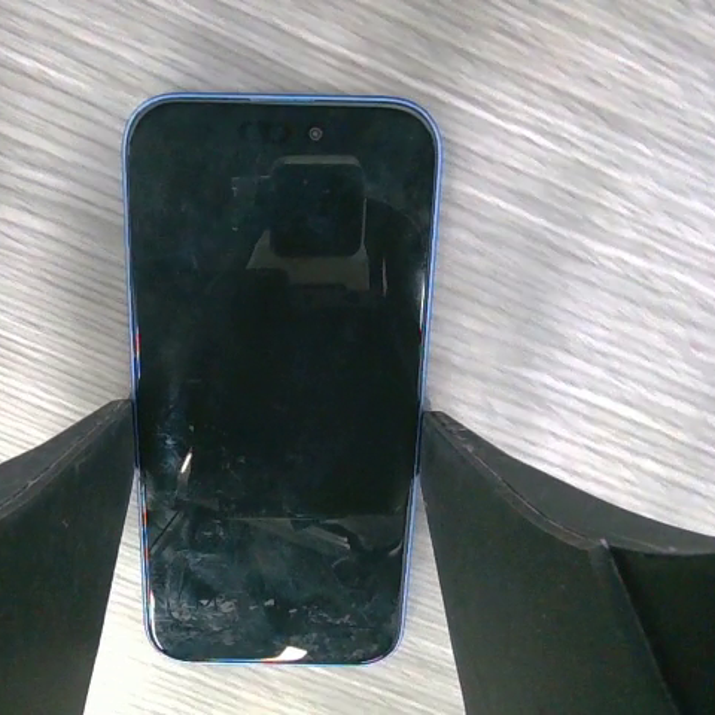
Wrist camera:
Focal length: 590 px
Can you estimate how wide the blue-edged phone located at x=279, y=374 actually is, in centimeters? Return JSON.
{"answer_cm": 7.1}
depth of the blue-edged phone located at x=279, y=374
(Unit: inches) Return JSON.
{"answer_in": 5.5}
